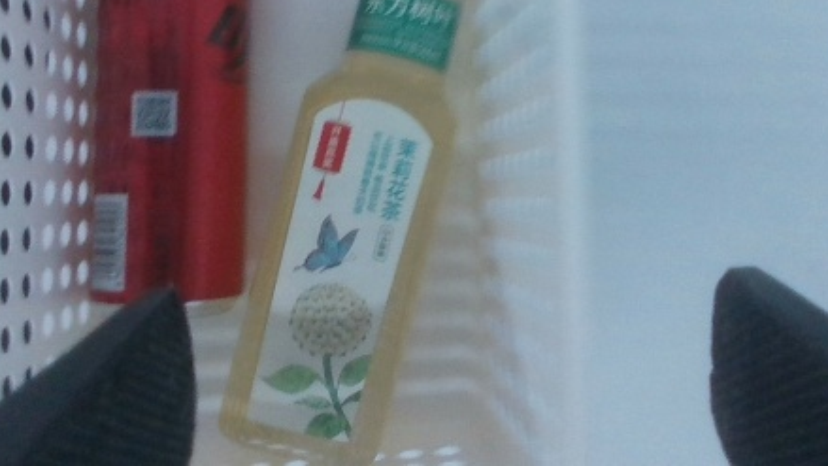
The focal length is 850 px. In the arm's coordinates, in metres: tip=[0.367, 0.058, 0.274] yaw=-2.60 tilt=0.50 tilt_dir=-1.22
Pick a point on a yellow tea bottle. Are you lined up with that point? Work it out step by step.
Yellow tea bottle: at (361, 214)
Going straight down, the gripper lands at: (397, 284)
Offset right in the image ~ -0.012 m
Offset up in the image ~ 0.025 m
Image right, in the arm's axes = (cos(yaw), sin(yaw)) = (cos(-2.60), sin(-2.60)) = (-0.857, -0.516)
Image up, in the arm's axes = (-sin(yaw), cos(yaw)) = (0.516, -0.857)
Move = offset right * image right + offset up * image up = -0.012 * (-0.857, -0.516) + 0.025 * (0.516, -0.857) = (0.023, -0.015) m
New position = tip + move = (0.367, 0.058) + (0.023, -0.015) = (0.390, 0.043) m
Distance to move = sqrt(0.023**2 + (-0.015)**2) = 0.027 m
Lined up (within 0.02 m)? 0.027 >= 0.02, so no
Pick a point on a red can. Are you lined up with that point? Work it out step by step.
Red can: at (172, 99)
Going straight down, the gripper lands at: (397, 284)
Offset right in the image ~ -0.077 m
Offset up in the image ~ 0.067 m
Image right, in the arm's axes = (cos(yaw), sin(yaw)) = (cos(-2.60), sin(-2.60)) = (-0.857, -0.516)
Image up, in the arm's axes = (-sin(yaw), cos(yaw)) = (0.516, -0.857)
Move = offset right * image right + offset up * image up = -0.077 * (-0.857, -0.516) + 0.067 * (0.516, -0.857) = (0.101, -0.018) m
New position = tip + move = (0.367, 0.058) + (0.101, -0.018) = (0.468, 0.040) m
Distance to move = sqrt(0.101**2 + (-0.018)**2) = 0.103 m
Lined up (within 0.02 m)? 0.103 >= 0.02, so no
